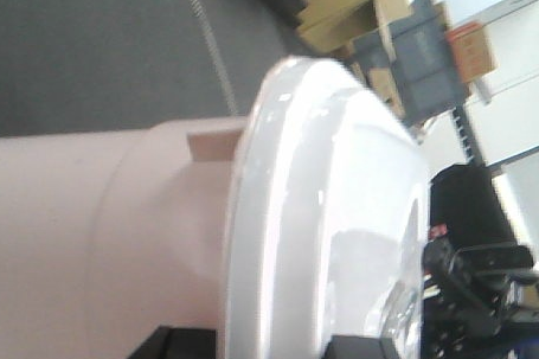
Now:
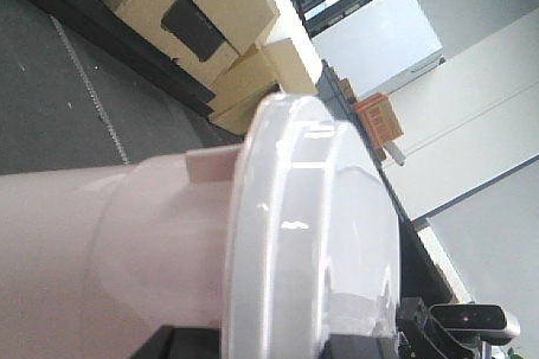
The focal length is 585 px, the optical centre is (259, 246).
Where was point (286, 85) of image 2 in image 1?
[381, 2]
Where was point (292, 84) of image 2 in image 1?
[386, 1]
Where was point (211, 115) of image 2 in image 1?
[299, 28]
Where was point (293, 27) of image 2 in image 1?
out of view
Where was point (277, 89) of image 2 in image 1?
[373, 4]
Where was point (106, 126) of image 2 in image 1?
[202, 23]
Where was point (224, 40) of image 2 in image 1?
out of view
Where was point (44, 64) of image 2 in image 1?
out of view
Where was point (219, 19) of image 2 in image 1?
out of view
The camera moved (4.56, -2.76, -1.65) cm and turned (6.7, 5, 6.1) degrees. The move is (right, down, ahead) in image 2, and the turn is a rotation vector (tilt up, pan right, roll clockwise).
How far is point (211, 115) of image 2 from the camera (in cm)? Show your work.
Match in image 1: (299, 28)
Lens distortion: small
Corrected for the turn = (299, 28) rotated by (-6.7, -5, -6.1) degrees = (228, 103)
Shift in x = 228 - 211 = 17 px
Pixels from centre = 228 - 259 = -31 px
Depth = (focal length · move right - pixels from centre · move ahead) / shift = (585 · 4.56 - (-31) · (-1.65)) / 17 = (2667.6 - 51.15) / 17 = 2616.45 / 17 = 153.9 cm
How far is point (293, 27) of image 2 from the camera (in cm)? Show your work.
Match in image 1: out of view, so can't triangulate
Depth ≈ 200.5 cm
